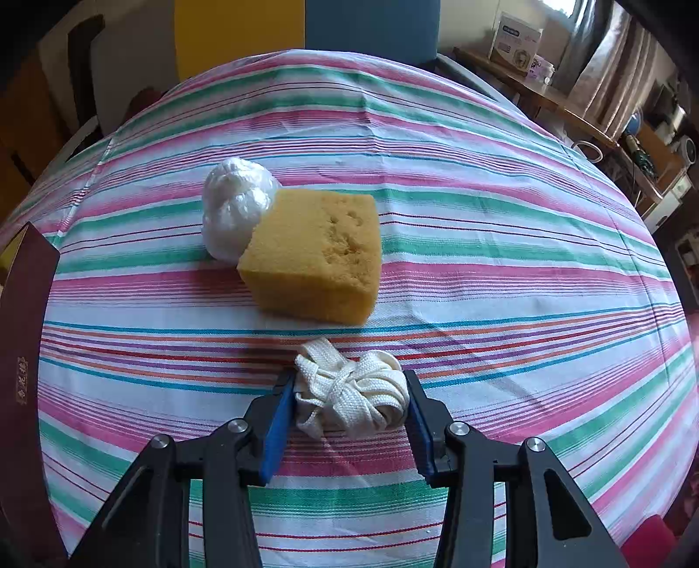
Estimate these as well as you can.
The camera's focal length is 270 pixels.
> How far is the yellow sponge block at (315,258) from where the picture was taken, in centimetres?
approx. 11.1 centimetres
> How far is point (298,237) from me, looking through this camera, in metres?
approx. 0.116 metres
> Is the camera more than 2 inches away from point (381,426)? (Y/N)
Y
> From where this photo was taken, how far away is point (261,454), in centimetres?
approx. 6.9 centimetres
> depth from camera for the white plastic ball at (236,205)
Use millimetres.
approx. 126 millimetres
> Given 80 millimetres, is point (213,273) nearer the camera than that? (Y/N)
N
